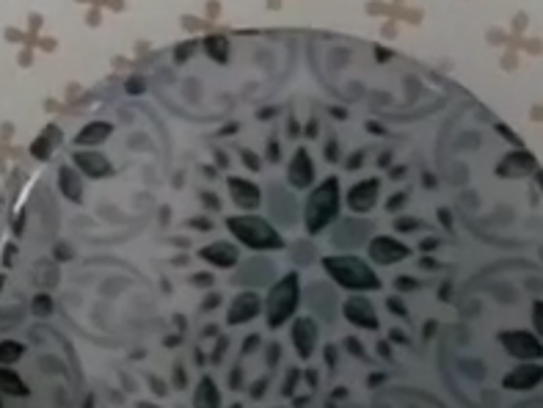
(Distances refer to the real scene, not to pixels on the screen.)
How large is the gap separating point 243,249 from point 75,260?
17mm

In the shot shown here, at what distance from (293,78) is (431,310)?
28 mm

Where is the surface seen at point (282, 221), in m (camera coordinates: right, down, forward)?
(0.001, 0.002, 0.093)

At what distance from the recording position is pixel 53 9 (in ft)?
0.40

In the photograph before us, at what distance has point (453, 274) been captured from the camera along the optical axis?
0.309 feet

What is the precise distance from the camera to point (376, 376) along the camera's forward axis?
0.09 m

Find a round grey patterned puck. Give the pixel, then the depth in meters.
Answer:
(282, 334), 0.094 meters

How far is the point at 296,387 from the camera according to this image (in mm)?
94

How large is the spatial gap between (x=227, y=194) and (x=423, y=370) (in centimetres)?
2.7

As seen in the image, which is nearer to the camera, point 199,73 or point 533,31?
point 199,73

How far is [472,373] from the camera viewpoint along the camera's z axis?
95 millimetres

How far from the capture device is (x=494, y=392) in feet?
0.31

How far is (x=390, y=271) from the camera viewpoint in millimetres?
94

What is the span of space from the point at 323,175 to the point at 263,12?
38mm

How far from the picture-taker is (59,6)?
0.12 meters

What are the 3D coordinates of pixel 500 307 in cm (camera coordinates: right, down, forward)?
(2.3, 1.1, 9.5)

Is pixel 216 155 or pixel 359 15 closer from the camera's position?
pixel 216 155
